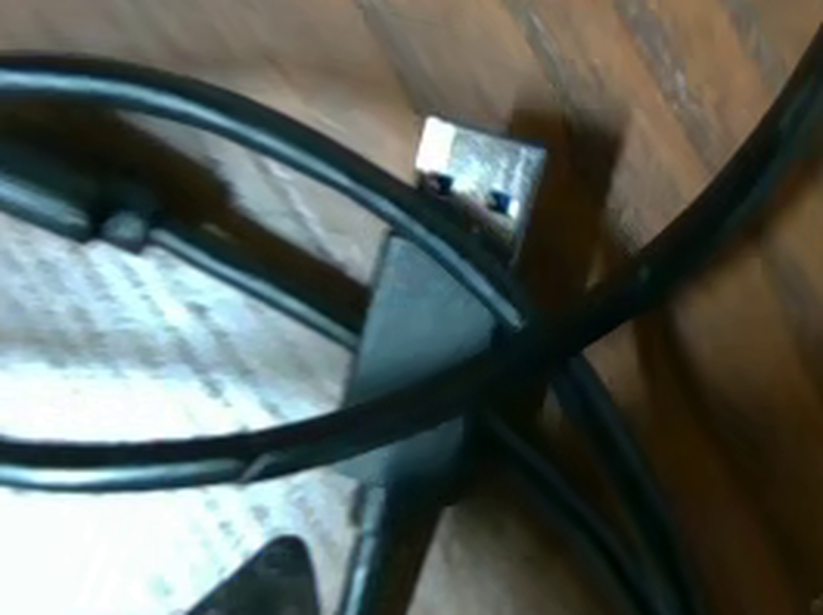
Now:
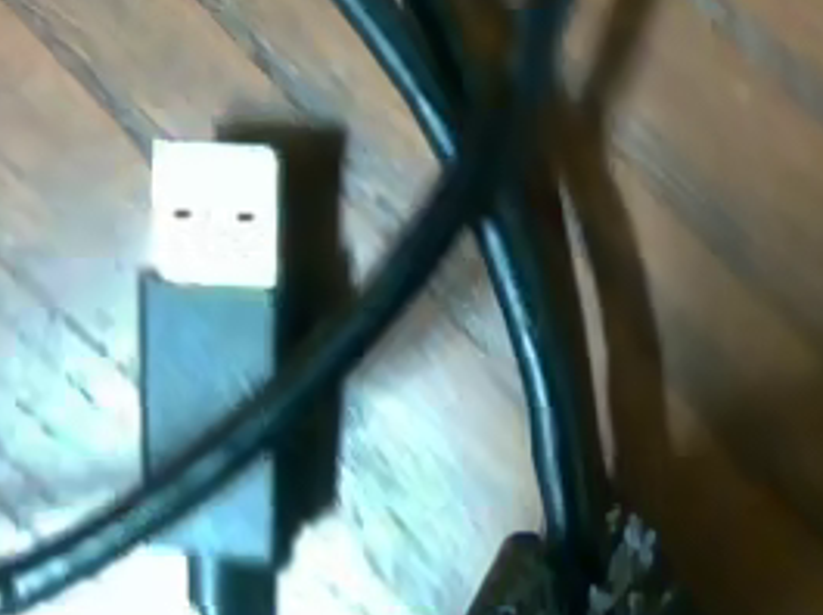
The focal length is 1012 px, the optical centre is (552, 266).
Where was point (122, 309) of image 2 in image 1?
[353, 222]
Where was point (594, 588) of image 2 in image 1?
on the gripper
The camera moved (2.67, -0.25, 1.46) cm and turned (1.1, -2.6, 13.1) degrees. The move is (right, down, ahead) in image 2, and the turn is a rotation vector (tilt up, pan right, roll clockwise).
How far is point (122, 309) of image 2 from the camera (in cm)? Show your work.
Match in image 1: (353, 222)
Lens distortion: small
Corrected for the turn = (353, 222) rotated by (-1.1, 2.6, -13.1) degrees = (397, 282)
Shift in x = 397 − 122 = 275 px
Pixels from centre = 397 − 552 = -155 px
Depth = (focal length × move right − pixels from centre × move ahead) / shift = (1012 × 2.67 − (-155) × 1.46) / 275 = (2702.04 − (-226.3)) / 275 = 2928.34 / 275 = 10.6 cm
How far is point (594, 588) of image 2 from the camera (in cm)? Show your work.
Match in image 1: it moves with the camera, so can't triangulate
Estimated depth ≈ 9.0 cm
